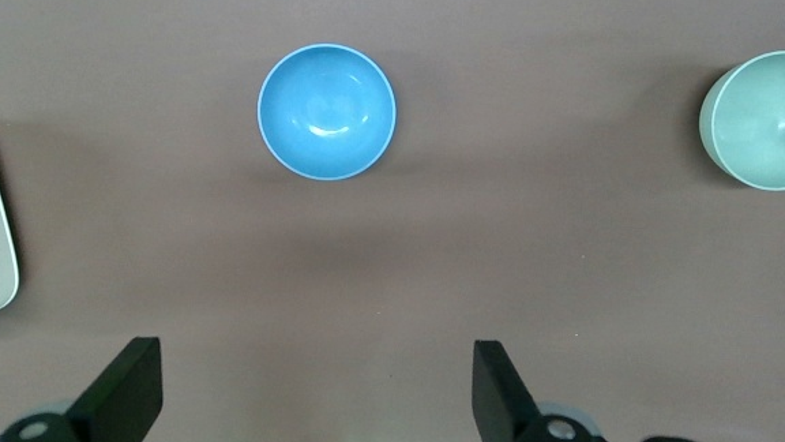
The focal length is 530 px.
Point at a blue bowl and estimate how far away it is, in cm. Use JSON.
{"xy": [326, 101], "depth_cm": 54.7}
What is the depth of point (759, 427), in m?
0.638
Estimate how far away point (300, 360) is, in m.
0.628
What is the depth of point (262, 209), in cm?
59.0
